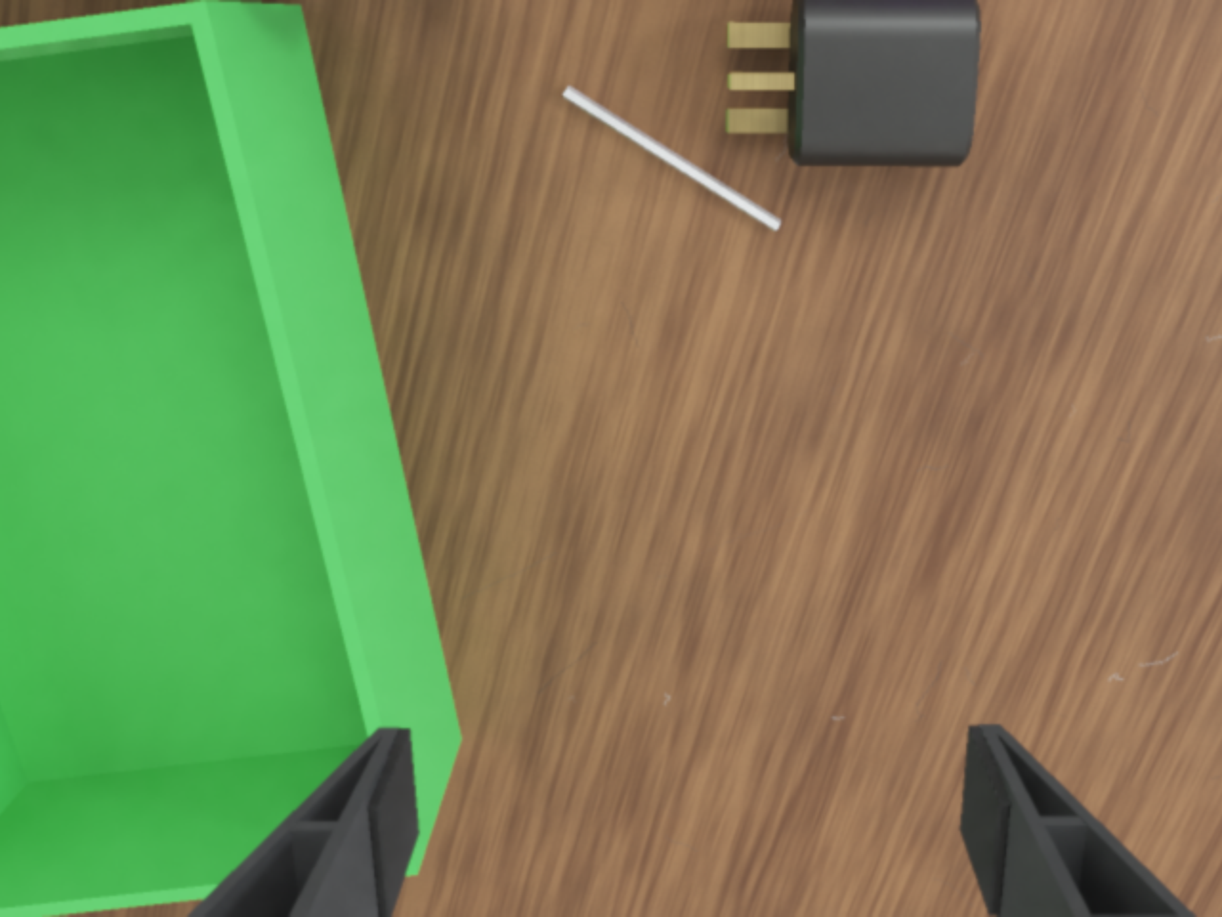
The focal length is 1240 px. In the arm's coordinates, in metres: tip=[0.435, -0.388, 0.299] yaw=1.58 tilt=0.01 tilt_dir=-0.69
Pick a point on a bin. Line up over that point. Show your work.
Bin: at (138, 467)
Spot straight below the gripper: (692, 367)
Gap right in the image ≈ -0.167 m
Gap up in the image ≈ -0.029 m
Image right, in the arm's axes = (cos(yaw), sin(yaw)) = (cos(1.58), sin(1.58)) = (-0.009, 1.000)
Image up, in the arm's axes = (-sin(yaw), cos(yaw)) = (-1.000, -0.009)
Move = gap right × image right + gap up × image up = -0.167 × (-0.009, 1.000) + (-0.029) × (-1.000, -0.009) = (0.031, -0.167) m
New position = tip + move = (0.435, -0.388) + (0.031, -0.167) = (0.466, -0.555) m
Distance to move = √(0.031² + (-0.167)²) = 0.170 m
Already lined up (within 0.02 m)? 0.170 ≥ 0.02, so no
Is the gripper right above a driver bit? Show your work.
Driver bit: at (671, 157)
Spot straight below the gripper: (692, 367)
Gap right in the image ≈ -0.006 m
Gap up in the image ≈ 0.062 m
Image right, in the arm's axes = (cos(yaw), sin(yaw)) = (cos(1.58), sin(1.58)) = (-0.009, 1.000)
Image up, in the arm's axes = (-sin(yaw), cos(yaw)) = (-1.000, -0.009)
Move = gap right × image right + gap up × image up = -0.006 × (-0.009, 1.000) + 0.062 × (-1.000, -0.009) = (-0.062, -0.007) m
New position = tip + move = (0.435, -0.388) + (-0.062, -0.007) = (0.373, -0.395) m
Distance to move = √((-0.062)² + (-0.007)²) = 0.062 m
Lined up (within 0.02 m)? 0.062 ≥ 0.02, so no
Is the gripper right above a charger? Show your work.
Charger: at (867, 81)
Spot straight below the gripper: (692, 367)
Gap right in the image ≈ 0.044 m
Gap up in the image ≈ 0.084 m
Image right, in the arm's axes = (cos(yaw), sin(yaw)) = (cos(1.58), sin(1.58)) = (-0.009, 1.000)
Image up, in the arm's axes = (-sin(yaw), cos(yaw)) = (-1.000, -0.009)
Move = gap right × image right + gap up × image up = 0.044 × (-0.009, 1.000) + 0.084 × (-1.000, -0.009) = (-0.084, 0.043) m
New position = tip + move = (0.435, -0.388) + (-0.084, 0.043) = (0.351, -0.345) m
Distance to move = √((-0.084)² + 0.043²) = 0.094 m
Lined up (within 0.02 m)? 0.094 ≥ 0.02, so no
